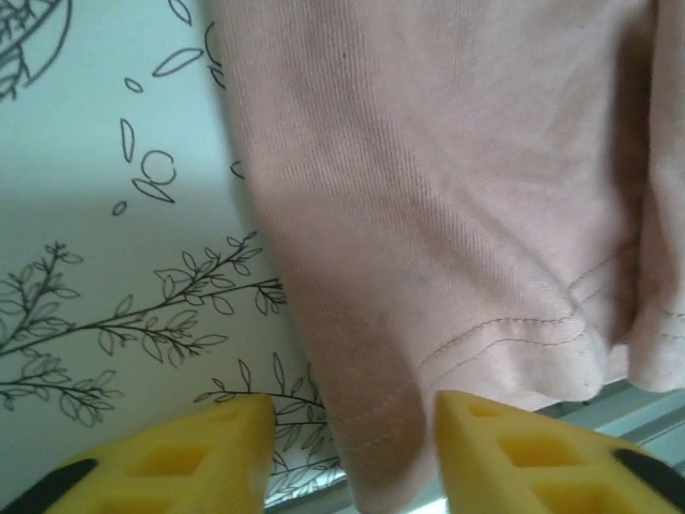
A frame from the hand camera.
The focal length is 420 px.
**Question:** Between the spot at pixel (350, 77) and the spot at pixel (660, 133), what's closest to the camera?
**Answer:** spot at pixel (350, 77)

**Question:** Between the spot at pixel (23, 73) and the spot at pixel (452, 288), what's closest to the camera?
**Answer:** spot at pixel (23, 73)

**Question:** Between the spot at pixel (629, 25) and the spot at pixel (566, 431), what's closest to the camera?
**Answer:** spot at pixel (566, 431)

